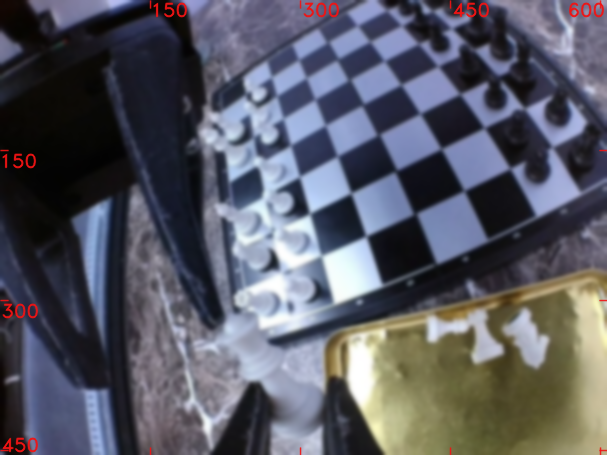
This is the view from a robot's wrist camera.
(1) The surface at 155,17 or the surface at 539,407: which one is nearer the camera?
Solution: surface at 155,17
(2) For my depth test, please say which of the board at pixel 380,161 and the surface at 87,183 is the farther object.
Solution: board at pixel 380,161
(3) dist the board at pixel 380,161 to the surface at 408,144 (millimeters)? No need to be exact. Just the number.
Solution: 21
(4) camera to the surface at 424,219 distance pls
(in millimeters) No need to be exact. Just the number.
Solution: 177
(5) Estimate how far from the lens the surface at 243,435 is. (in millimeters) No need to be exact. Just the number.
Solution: 63
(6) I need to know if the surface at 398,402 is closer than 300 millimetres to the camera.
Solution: yes
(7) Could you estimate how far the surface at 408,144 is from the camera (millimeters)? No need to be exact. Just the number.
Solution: 195
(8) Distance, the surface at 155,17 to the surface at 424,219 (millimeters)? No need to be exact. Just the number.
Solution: 163
